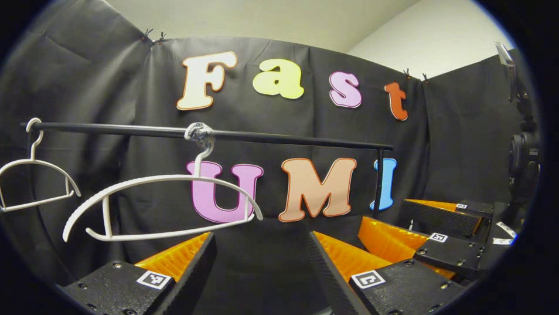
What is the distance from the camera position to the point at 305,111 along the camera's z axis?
0.670m

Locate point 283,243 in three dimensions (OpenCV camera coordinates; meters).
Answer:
(0.022, 0.360, 0.624)

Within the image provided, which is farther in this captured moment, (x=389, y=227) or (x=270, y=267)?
(x=270, y=267)

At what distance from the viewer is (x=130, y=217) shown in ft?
1.754

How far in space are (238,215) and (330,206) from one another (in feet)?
1.104

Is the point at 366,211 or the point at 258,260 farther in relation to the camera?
the point at 366,211

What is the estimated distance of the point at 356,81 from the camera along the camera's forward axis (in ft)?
2.446

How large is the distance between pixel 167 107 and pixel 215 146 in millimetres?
289

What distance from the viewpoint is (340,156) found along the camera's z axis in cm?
69.8

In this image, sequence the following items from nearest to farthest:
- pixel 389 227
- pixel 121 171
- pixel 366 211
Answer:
pixel 389 227, pixel 121 171, pixel 366 211

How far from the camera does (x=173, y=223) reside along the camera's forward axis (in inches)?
22.34

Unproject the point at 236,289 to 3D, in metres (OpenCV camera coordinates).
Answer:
(-0.159, 0.618, 0.573)

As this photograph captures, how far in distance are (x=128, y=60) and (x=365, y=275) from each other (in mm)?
1080

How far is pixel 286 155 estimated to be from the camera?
0.644 m

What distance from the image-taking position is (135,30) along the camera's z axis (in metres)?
0.522

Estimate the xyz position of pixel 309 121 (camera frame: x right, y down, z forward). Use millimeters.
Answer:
(111, -147, 666)

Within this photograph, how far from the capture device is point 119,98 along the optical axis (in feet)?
1.817

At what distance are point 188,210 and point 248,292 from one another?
468 mm

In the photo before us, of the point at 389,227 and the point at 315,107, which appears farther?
the point at 315,107

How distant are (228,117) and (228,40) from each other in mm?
478

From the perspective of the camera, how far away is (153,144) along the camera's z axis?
591 mm

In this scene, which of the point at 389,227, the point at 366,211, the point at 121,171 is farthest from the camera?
the point at 366,211

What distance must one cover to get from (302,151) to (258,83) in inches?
13.35
